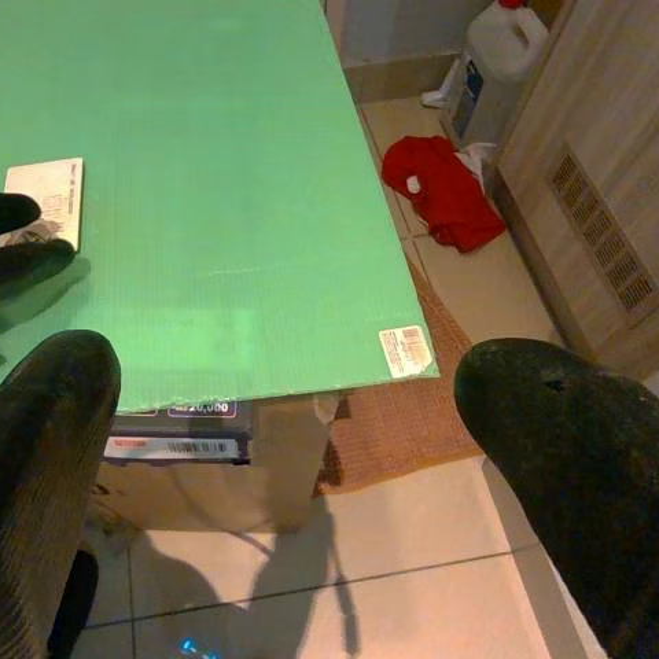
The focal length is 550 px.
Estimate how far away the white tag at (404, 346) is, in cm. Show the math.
Physical size ≈ 2.7 cm
Edge pixels: (399, 328), (414, 374)
Size in the image = √((414 − 399)² + (374 − 328)²) = 48 px
Distance = focal length × physical size / size in the image = 550 × 2.7 / 48 = 30.9 cm
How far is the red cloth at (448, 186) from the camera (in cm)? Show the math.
Physical size ≈ 11.6 cm
Edge pixels: (416, 211), (469, 171)
Size in the image = √((469 − 416)² + (211 − 171)²) = 66 px
Distance = focal length × physical size / size in the image = 550 × 11.6 / 66 = 96.7 cm
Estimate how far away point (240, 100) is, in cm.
40.1
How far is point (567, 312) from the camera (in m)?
0.841
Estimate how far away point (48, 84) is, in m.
0.413
